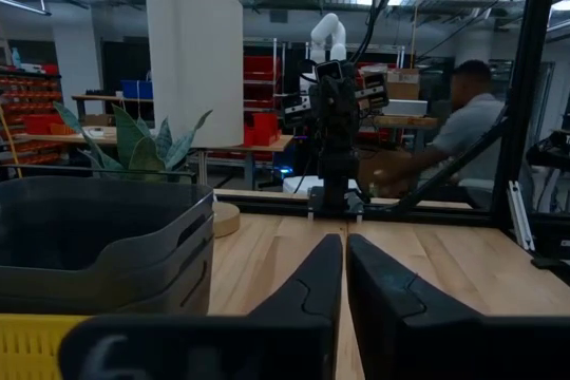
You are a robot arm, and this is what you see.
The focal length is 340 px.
Relative to the jaws, the side-to-side position of the yellow basket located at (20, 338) is 20.0cm to the left.
To aim directly at the yellow basket, the end effector must shift, in its own camera frame, down.
Projected onto the approach axis, the distance from the fingertips to the yellow basket comes to 7.4cm.
